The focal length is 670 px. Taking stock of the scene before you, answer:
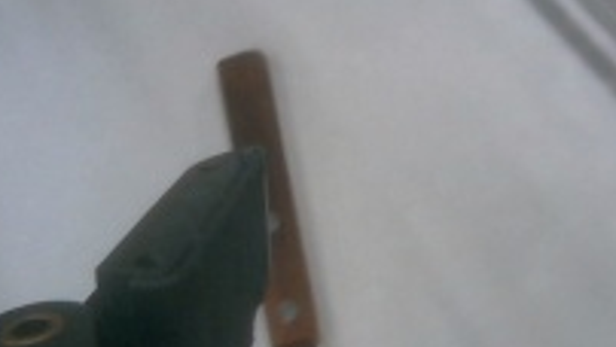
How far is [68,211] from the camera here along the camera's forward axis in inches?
8.87

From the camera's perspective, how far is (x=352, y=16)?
23.2 cm

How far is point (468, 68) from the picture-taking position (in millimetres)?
214

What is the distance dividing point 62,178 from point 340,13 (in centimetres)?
10.8

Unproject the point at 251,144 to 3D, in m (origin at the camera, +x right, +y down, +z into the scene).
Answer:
(-0.017, -0.009, 0.218)

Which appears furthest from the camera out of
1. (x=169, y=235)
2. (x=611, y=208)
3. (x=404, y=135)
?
(x=404, y=135)

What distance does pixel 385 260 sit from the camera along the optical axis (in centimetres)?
19.7

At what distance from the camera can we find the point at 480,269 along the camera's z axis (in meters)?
0.190

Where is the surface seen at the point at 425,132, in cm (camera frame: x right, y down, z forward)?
(3.8, -1.3, 20.9)

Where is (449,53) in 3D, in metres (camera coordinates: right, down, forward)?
(0.048, -0.041, 0.218)

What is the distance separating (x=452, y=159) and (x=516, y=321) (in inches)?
2.07

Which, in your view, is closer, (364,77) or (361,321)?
(361,321)

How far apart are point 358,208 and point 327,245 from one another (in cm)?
1.4

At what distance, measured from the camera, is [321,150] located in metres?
0.215

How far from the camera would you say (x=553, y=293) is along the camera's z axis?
182mm

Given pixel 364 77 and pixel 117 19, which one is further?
pixel 117 19

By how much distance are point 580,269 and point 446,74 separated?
0.249 feet

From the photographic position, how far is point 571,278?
183 mm

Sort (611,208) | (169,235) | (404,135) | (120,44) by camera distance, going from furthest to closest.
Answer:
(120,44) → (404,135) → (611,208) → (169,235)

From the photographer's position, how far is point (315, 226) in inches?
8.09

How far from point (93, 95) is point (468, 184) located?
5.23 inches

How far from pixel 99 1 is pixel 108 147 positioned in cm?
6.2
